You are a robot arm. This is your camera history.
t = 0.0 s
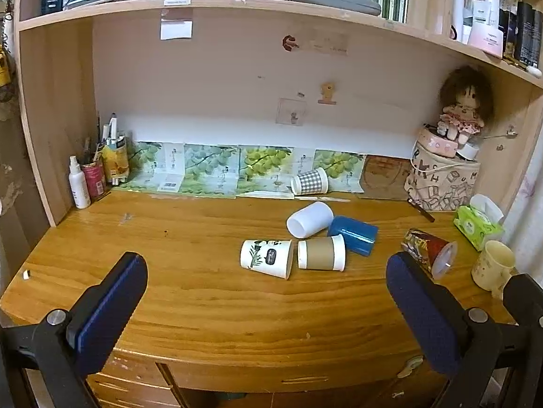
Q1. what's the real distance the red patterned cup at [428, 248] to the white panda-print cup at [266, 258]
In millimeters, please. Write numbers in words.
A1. Three hundred twenty-six millimetres.

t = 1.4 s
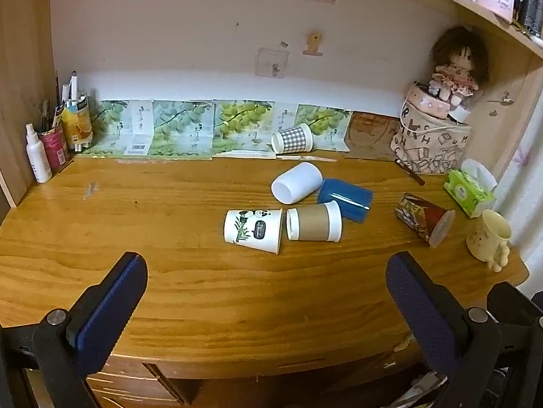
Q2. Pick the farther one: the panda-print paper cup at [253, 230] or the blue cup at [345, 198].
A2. The blue cup.

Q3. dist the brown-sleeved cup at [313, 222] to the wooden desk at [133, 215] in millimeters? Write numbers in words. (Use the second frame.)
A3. Three hundred thirteen millimetres.

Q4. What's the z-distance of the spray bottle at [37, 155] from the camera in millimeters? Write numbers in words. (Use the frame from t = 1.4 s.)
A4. Four hundred sixty millimetres.

